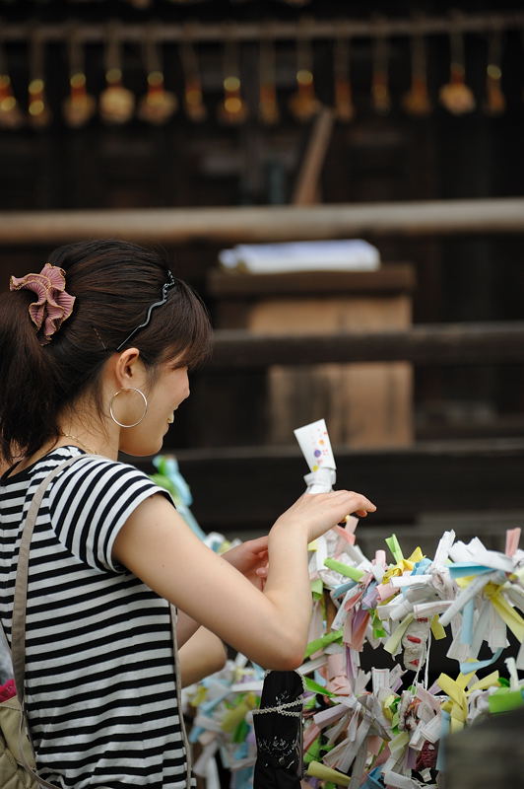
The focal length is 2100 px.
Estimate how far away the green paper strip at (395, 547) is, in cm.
308.2
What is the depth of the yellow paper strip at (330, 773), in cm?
316.4
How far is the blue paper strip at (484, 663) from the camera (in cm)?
273.4
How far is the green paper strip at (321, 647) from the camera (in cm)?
322.9
